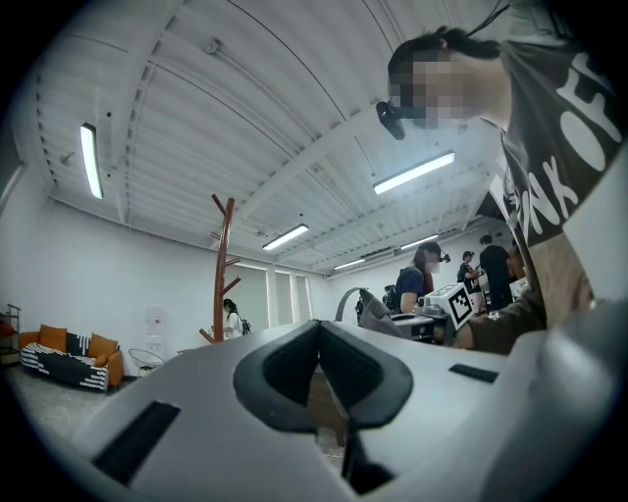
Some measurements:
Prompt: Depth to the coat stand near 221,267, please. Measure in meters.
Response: 0.487 meters

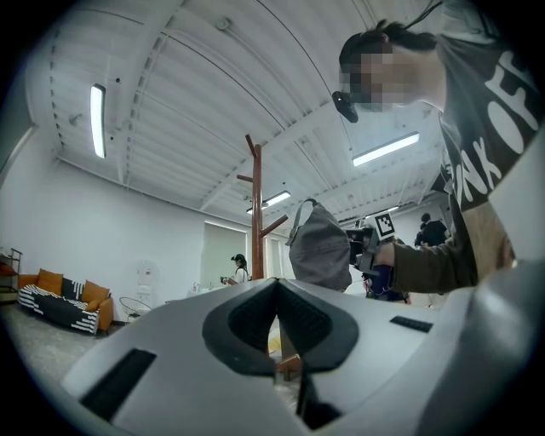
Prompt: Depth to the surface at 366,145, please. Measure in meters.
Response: 1.761 meters

